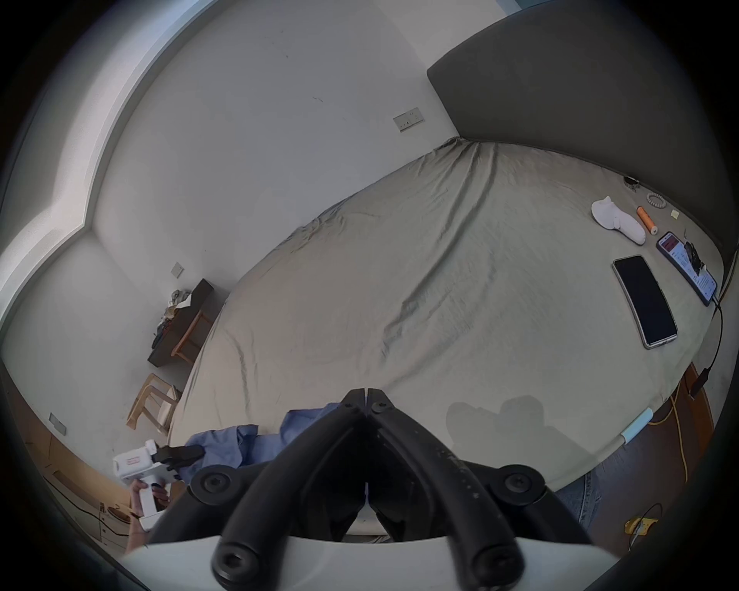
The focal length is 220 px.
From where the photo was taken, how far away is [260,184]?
47.52 inches

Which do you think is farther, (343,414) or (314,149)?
(314,149)

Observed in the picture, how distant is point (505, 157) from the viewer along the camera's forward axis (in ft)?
1.996

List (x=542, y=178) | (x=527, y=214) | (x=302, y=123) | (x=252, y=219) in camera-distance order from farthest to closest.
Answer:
(x=252, y=219) > (x=302, y=123) > (x=542, y=178) > (x=527, y=214)

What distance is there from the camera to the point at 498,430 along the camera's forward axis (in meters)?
0.193

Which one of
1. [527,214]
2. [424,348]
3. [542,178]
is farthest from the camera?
[542,178]

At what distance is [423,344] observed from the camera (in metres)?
0.335

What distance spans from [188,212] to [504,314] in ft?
6.396

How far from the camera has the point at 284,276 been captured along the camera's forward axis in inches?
37.14

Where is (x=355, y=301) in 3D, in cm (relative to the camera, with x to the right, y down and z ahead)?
(-3.2, 1.3, 50.8)

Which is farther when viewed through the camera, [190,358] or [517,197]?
[190,358]

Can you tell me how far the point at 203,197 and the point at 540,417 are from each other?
6.283 feet

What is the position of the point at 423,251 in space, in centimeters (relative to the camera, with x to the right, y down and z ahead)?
(12.8, -10.4, 49.6)

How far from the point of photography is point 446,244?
466 mm

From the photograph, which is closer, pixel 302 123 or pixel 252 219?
pixel 302 123

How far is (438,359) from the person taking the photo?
0.991ft

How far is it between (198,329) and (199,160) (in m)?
1.321

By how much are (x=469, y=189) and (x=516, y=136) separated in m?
0.432

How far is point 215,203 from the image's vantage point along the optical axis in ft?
4.010

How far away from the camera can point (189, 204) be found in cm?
117.6

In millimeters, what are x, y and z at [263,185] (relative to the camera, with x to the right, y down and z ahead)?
(-701, -727, 1211)

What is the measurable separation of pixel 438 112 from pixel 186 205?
6.167ft

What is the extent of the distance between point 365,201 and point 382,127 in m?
0.538
